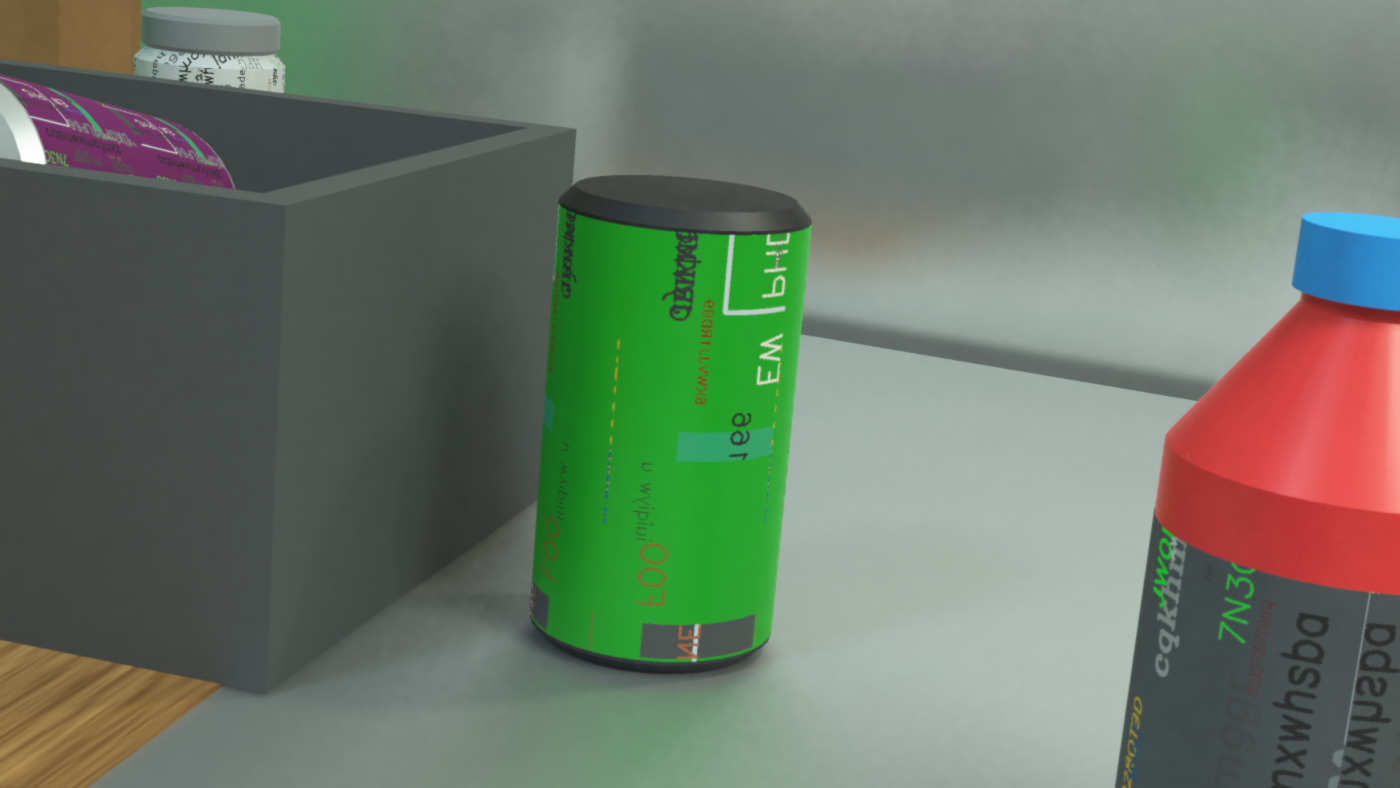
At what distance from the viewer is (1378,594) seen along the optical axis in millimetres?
378

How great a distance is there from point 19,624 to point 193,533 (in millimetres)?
57

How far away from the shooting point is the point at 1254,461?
0.39 m

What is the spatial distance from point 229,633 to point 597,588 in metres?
0.09

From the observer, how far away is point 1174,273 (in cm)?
93.9

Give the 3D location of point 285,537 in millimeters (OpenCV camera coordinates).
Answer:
(-100, 35, 516)

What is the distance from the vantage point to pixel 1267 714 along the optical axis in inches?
15.30

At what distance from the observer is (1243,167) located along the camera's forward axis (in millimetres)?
919

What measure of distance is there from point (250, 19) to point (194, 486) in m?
0.44

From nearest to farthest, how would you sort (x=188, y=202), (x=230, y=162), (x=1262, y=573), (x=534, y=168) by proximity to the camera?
(x=1262, y=573) < (x=188, y=202) < (x=534, y=168) < (x=230, y=162)

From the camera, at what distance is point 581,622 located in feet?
1.81

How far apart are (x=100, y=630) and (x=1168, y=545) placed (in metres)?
0.27

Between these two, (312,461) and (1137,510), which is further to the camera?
(1137,510)

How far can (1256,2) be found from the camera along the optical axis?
0.90 meters

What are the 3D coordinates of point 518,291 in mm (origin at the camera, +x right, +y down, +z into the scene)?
(-55, -31, 648)

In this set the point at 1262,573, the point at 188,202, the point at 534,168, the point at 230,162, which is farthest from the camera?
the point at 230,162

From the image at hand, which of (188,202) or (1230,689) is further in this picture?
(188,202)

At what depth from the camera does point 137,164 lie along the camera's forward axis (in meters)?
0.60

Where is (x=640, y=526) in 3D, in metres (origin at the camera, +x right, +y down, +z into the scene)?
(-0.015, 0.034, 0.542)

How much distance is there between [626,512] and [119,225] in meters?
0.14

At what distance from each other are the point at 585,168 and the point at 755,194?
487mm

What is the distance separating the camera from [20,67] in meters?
0.72

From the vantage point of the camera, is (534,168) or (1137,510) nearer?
(534,168)
